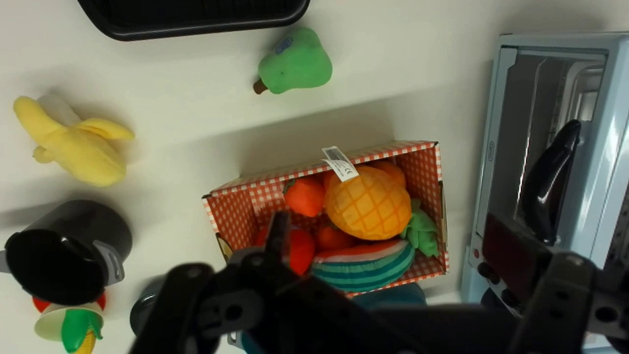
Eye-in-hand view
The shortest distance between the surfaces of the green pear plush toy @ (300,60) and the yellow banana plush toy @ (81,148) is 159 mm.
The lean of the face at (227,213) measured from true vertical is 17°.
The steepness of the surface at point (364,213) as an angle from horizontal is 12°.
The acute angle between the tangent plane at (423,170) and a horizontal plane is 78°.
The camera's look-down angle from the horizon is 67°.
